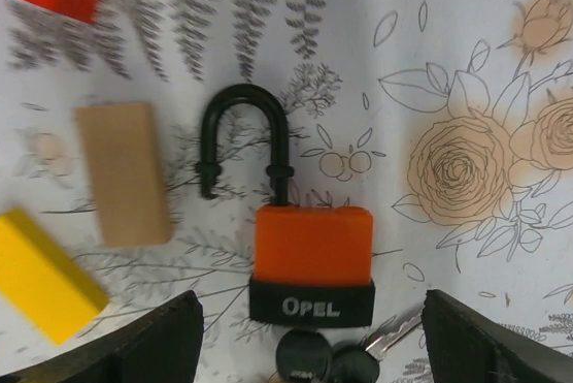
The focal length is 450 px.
how far forward along the gripper's pointing direction is the wooden block at (118, 127) relative to the finger tips
A) 0.12 meters
B) 0.07 meters
C) 0.04 meters
D) 0.03 meters
Answer: C
do i go right to grab the small key at (354, 375)?
A) No
B) Yes
Answer: B
Is the wooden block at (118, 127) to the gripper's left or to its right?
A) right
B) left
Answer: B
What forward advance puts the fingertips level with the orange padlock at (311, 285)?
A) 0.03 meters
B) 0.01 meters
C) 0.02 meters
Answer: B
